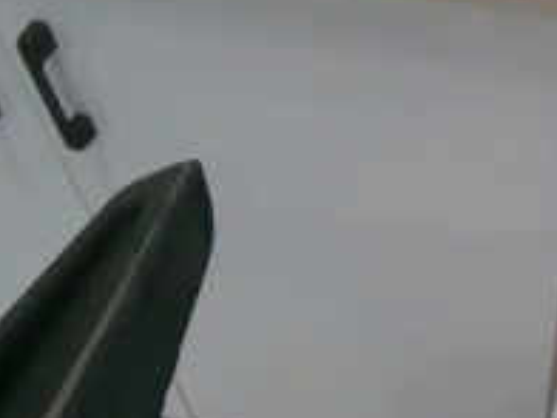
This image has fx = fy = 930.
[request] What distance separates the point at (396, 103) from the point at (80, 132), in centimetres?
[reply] roughly 22.7cm
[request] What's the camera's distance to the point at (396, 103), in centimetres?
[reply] About 50.8cm from the camera.
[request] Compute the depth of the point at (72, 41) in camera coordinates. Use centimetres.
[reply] 58.0cm, roughly.
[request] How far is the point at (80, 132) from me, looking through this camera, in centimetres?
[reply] The point at (80, 132) sits about 63.8cm away.
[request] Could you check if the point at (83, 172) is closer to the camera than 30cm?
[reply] no
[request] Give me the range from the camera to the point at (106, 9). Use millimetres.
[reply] Somewhere near 545mm.
